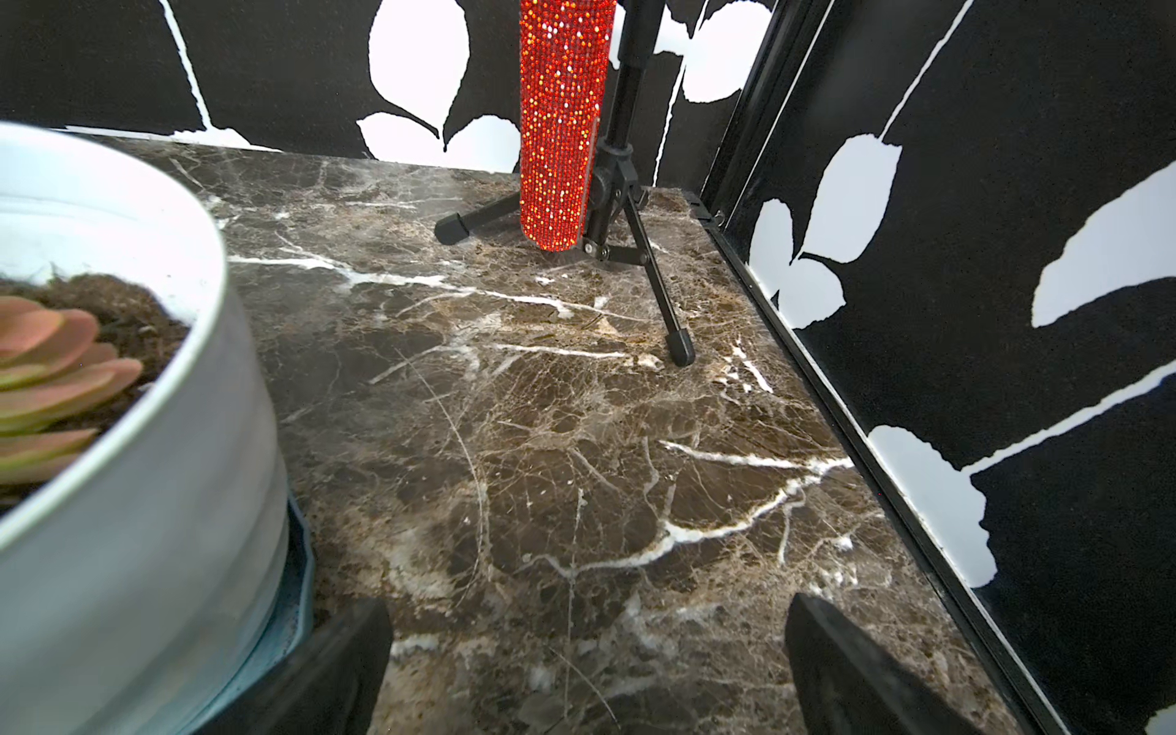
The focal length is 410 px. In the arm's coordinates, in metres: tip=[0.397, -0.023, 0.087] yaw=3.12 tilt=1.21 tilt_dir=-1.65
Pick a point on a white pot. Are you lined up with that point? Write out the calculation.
White pot: pixel (144, 547)
Going straight down, the gripper lands at: (550, 676)
Gap right in the picture ≈ -0.077 m
Gap up in the picture ≈ -0.003 m
Picture right, in the arm's axes = (cos(yaw), sin(yaw)) = (cos(3.12), sin(3.12)) = (-1.000, 0.022)
Picture up, in the arm's axes = (-sin(yaw), cos(yaw)) = (-0.022, -1.000)
Move = gap right × picture right + gap up × picture up = -0.077 × (-1.000, 0.022) + (-0.003) × (-0.022, -1.000) = (0.077, 0.001) m
New position = tip + move = (0.397, -0.023) + (0.077, 0.001) = (0.474, -0.022) m
Distance to move = √(0.077² + 0.001²) = 0.077 m
Lined up (within 0.02 m)? 0.077 ≥ 0.02, so no
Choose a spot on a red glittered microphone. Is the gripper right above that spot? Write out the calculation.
Red glittered microphone: pixel (565, 29)
Going straight down, the gripper lands at: (550, 676)
Gap right in the picture ≈ -0.021 m, ignoring height (the point only appears right of the landing spot because of the viewpoint)
Gap up in the picture ≈ 0.173 m
Picture right, in the arm's axes = (cos(yaw), sin(yaw)) = (cos(3.12), sin(3.12)) = (-1.000, 0.022)
Picture up, in the arm's axes = (-sin(yaw), cos(yaw)) = (-0.022, -1.000)
Move = gap right × picture right + gap up × picture up = -0.021 × (-1.000, 0.022) + 0.173 × (-0.022, -1.000) = (0.017, -0.173) m
New position = tip + move = (0.397, -0.023) + (0.017, -0.173) = (0.414, -0.196) m
Distance to move = √(0.017² + (-0.173)²) = 0.174 m
Lined up (within 0.02 m)? 0.174 ≥ 0.02, so no
